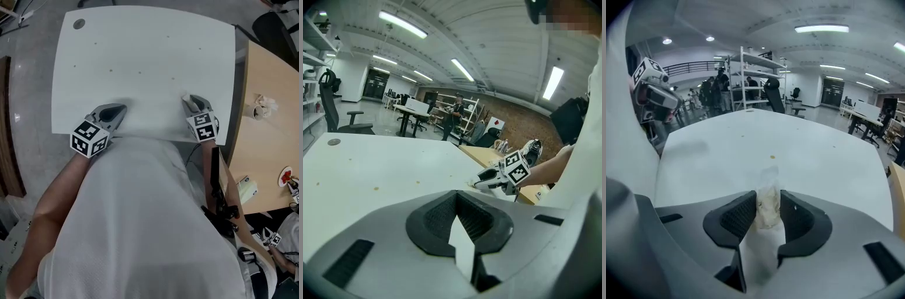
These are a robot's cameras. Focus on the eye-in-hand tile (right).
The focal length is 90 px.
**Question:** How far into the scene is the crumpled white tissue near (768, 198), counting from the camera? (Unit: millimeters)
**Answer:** Maybe 94 millimeters.

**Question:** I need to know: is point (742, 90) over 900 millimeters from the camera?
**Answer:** Yes

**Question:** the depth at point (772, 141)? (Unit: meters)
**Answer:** 0.243 meters, roughly.

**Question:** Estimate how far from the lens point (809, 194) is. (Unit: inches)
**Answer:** Maybe 4.3 inches.

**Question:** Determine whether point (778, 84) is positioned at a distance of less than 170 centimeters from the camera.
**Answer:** Yes

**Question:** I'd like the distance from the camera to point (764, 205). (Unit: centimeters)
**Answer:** I'd estimate 9.4 centimeters.

